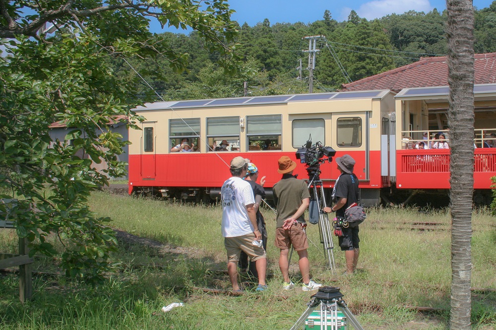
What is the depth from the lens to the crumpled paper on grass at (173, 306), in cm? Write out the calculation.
Edge pixels: (161, 310), (183, 302)
Real size parallel to the image plane ≈ 25.9 cm
Size in the image = √((183 − 161)² + (310 − 302)²) = 23 px
Focal length ≈ 500 px
Depth = focal length × real size / size in the image = 500 × 25.9 / 23 = 563.0 cm
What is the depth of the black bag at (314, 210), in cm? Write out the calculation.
Edge pixels: (313, 199), (313, 224)
Real size parallel to the image plane ≈ 32.9 cm
Size in the image = 224 − 199 = 25 px
Depth = focal length × real size / size in the image = 500 × 32.9 / 25 = 658.0 cm
